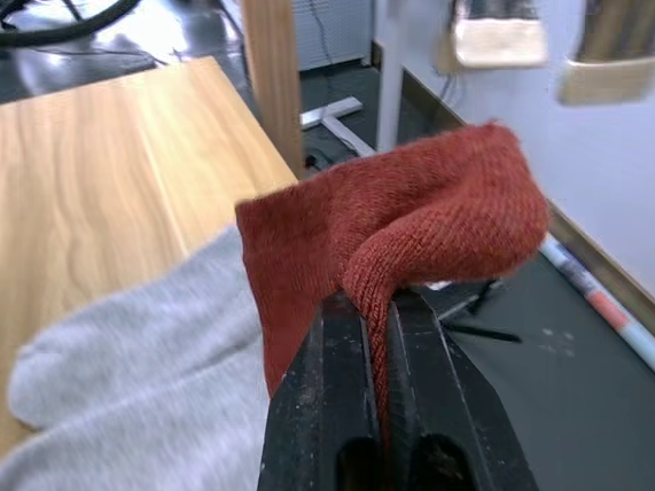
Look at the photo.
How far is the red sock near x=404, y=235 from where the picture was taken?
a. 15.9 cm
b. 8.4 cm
b
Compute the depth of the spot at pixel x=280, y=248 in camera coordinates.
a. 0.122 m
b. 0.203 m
a
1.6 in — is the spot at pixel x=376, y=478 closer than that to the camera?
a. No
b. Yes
a
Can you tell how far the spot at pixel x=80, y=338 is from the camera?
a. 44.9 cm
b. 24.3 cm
b
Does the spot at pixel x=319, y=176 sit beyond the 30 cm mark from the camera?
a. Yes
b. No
b
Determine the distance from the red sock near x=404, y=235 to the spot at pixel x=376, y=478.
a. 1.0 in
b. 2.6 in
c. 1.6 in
c
